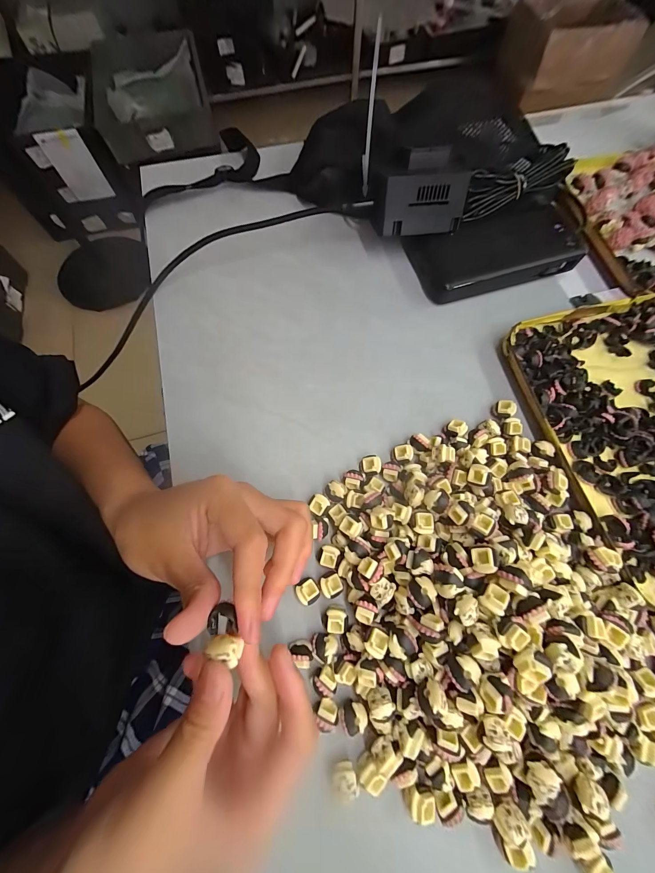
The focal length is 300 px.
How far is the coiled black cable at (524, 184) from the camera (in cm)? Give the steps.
Opposite edges: (465, 199), (573, 159)
Actual size ≈ 11.4 cm
Size in the image = √((573 − 465)² + (199 − 159)²) = 115 px
Distance from the camera = focal length × actual size / size in the image = 300 × 11.4 / 115 = 29.7 cm
